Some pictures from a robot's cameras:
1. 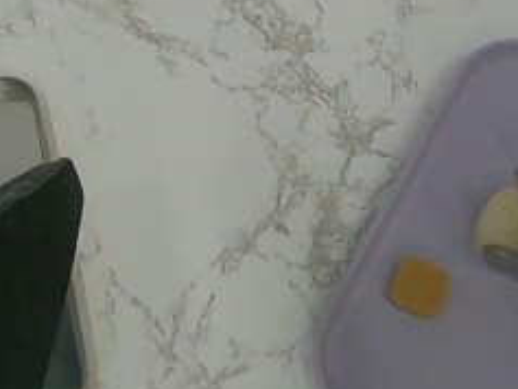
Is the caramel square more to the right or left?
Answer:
right
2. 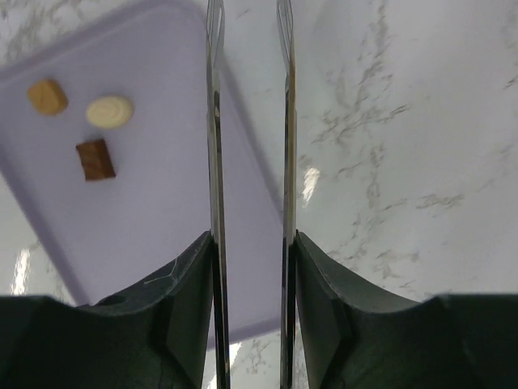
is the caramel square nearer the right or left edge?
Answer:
left
